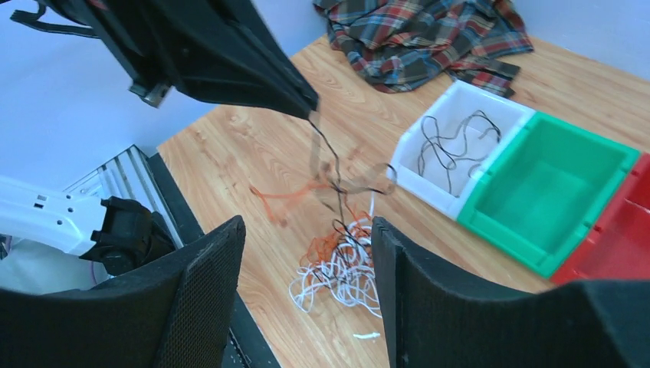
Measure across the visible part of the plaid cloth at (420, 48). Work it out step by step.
Physical size ≈ 38.8 cm
Edge pixels: (333, 48), (532, 48)
Size in pixels = 532 - 333 = 199 px
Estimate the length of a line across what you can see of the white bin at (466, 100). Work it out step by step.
Physical size ≈ 18.5 cm
Edge pixels: (415, 195), (491, 94)
Size in pixels = √((491 - 415)² + (195 - 94)²) = 126 px
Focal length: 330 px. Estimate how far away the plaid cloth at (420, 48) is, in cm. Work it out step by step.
Distance = focal length · physical size / size in pixels = 330 · 38.8 / 199 = 64.3 cm
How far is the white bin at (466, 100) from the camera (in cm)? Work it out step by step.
Distance = focal length · physical size / size in pixels = 330 · 18.5 / 126 = 48.5 cm
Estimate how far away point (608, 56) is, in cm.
54.3
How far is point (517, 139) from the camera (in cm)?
42.9
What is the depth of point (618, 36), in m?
0.517
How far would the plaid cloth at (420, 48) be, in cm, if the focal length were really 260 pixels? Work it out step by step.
Distance = focal length · physical size / size in pixels = 260 · 38.8 / 199 = 50.7 cm
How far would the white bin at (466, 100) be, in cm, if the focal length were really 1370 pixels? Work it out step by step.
Distance = focal length · physical size / size in pixels = 1370 · 18.5 / 126 = 201.2 cm
